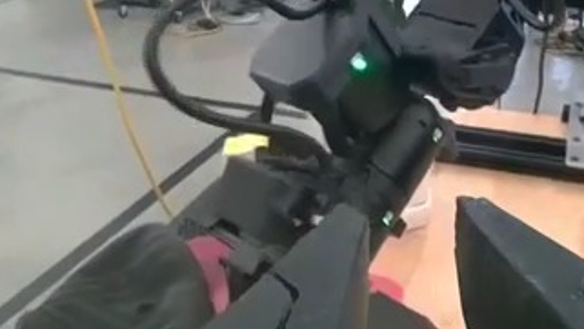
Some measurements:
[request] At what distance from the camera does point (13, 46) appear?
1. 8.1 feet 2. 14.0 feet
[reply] 2
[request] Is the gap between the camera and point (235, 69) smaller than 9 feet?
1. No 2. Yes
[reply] 1
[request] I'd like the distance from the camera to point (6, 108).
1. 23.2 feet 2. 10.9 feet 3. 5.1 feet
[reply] 2
